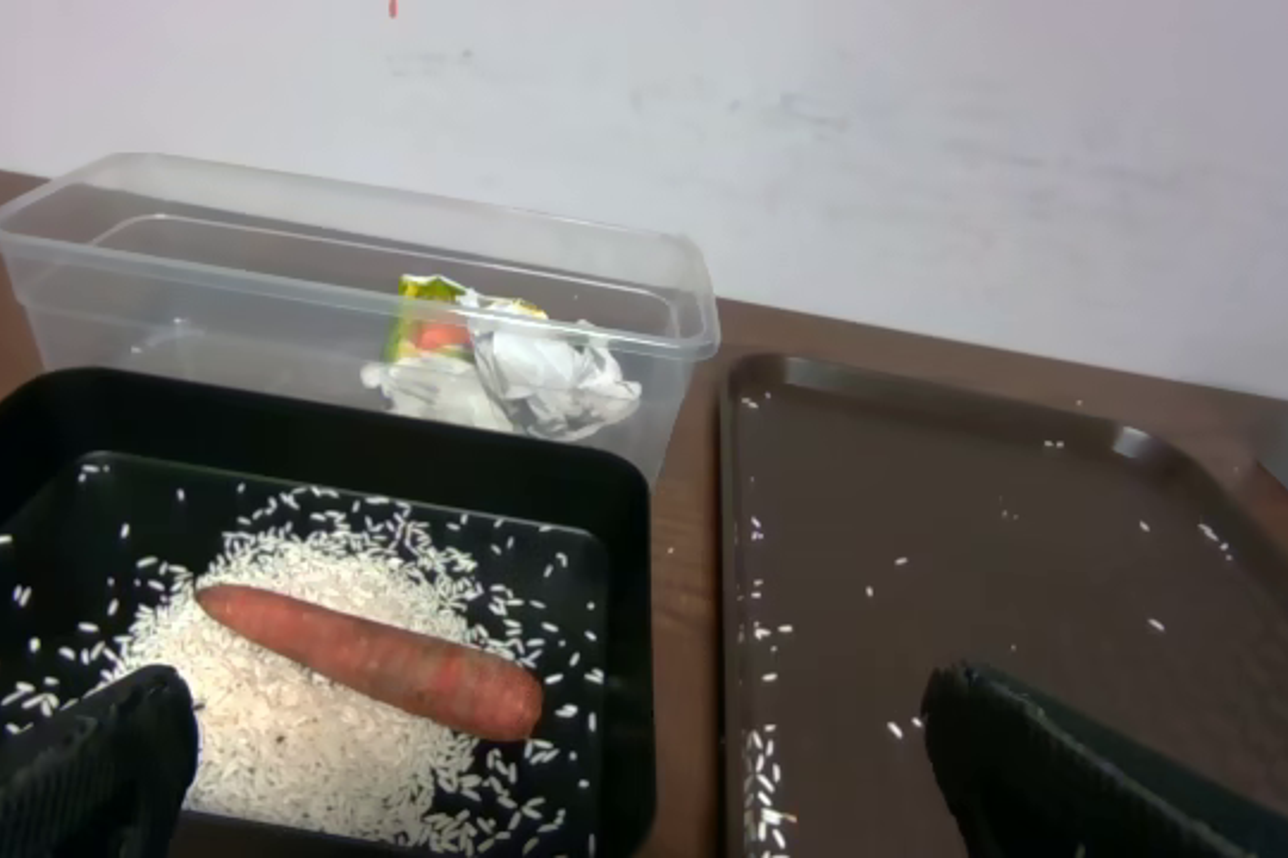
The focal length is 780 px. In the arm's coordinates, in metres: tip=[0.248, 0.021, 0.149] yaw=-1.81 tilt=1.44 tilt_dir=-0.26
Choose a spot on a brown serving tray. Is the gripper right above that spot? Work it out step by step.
Brown serving tray: pixel (1141, 620)
Where the gripper would land: below the image
Gap right in the image ≈ 0.303 m
Gap up in the image ≈ 0.189 m
Image right, in the arm's axes = (cos(yaw), sin(yaw)) = (cos(-1.81), sin(-1.81)) = (-0.237, -0.972)
Image up, in the arm's axes = (-sin(yaw), cos(yaw)) = (0.972, -0.237)
Move = gap right × image right + gap up × image up = 0.303 × (-0.237, -0.972) + 0.189 × (0.972, -0.237) = (0.112, -0.339) m
Target = tip + move = (0.248, 0.021) + (0.112, -0.339) = (0.360, -0.318) m
Length of the move = √(0.112² + (-0.339)²) = 0.357 m
Lined up (within 0.02 m)? 0.357 ≥ 0.02, so no
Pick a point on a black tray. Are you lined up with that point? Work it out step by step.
Black tray: pixel (230, 444)
Where the gripper would land: below the image
Gap right in the image ≈ -0.127 m
Gap up in the image ≈ 0.228 m
Image right, in the arm's axes = (cos(yaw), sin(yaw)) = (cos(-1.81), sin(-1.81)) = (-0.237, -0.972)
Image up, in the arm's axes = (-sin(yaw), cos(yaw)) = (0.972, -0.237)
Move = gap right × image right + gap up × image up = -0.127 × (-0.237, -0.972) + 0.228 × (0.972, -0.237) = (0.252, 0.069) m
Target = tip + move = (0.248, 0.021) + (0.252, 0.069) = (0.500, 0.090) m
Length of the move = √(0.252² + 0.069²) = 0.261 m
Lined up (within 0.02 m)? 0.261 ≥ 0.02, so no
